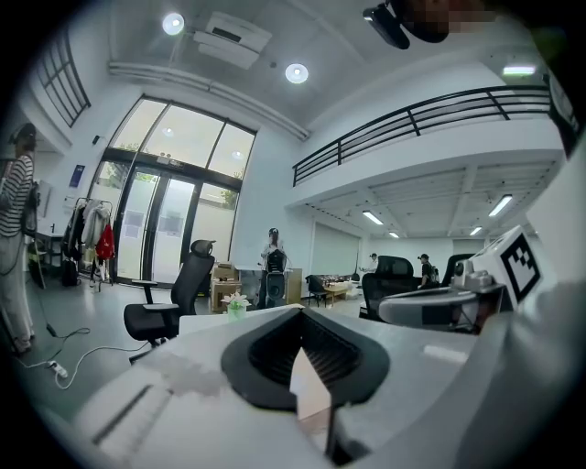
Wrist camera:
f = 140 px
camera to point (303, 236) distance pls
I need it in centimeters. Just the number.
375.6
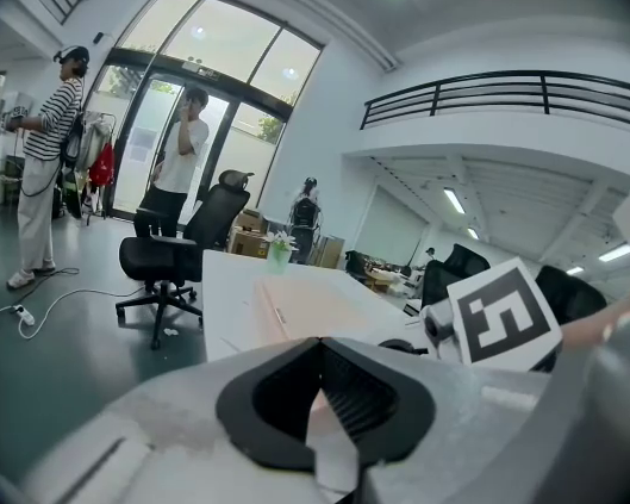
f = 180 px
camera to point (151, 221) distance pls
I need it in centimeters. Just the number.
99.5
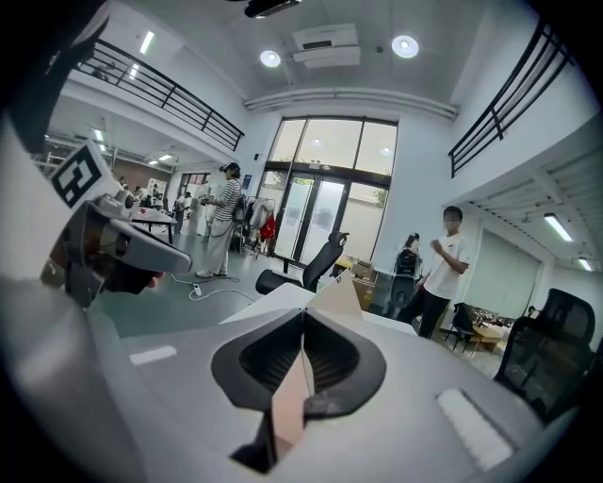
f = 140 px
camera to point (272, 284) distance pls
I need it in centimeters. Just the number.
121.0
